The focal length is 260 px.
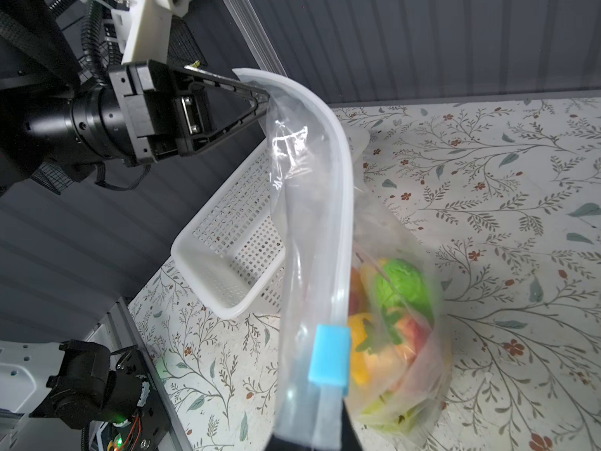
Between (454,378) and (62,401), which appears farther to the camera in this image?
(62,401)

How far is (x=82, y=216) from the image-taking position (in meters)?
0.614

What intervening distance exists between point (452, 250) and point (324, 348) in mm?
337

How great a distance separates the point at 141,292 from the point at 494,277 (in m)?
0.733

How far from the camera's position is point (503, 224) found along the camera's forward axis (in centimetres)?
33.2

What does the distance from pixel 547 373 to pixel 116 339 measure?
749 mm

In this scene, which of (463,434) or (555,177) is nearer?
(463,434)

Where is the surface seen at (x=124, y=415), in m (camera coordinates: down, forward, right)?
(0.280, 0.439, -0.276)

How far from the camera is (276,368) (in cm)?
38.1

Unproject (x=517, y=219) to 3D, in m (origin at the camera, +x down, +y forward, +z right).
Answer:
(-0.008, 0.326, 0.284)

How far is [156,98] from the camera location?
201 millimetres

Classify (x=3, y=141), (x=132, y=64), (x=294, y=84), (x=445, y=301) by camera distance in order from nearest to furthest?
(x=294, y=84)
(x=132, y=64)
(x=3, y=141)
(x=445, y=301)

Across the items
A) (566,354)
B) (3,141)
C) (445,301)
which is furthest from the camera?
(445,301)

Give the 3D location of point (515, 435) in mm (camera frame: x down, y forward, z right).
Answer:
(176, 230, 193)

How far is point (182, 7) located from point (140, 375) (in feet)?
1.740

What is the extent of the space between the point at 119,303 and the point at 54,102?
1.968 ft

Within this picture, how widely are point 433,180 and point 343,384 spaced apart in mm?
429

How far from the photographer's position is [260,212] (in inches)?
23.20

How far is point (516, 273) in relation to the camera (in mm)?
294

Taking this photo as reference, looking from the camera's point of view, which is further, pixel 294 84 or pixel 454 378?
pixel 454 378

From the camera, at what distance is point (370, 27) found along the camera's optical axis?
1.789ft

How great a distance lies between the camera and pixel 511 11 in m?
0.386

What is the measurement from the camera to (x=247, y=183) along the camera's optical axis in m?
0.567
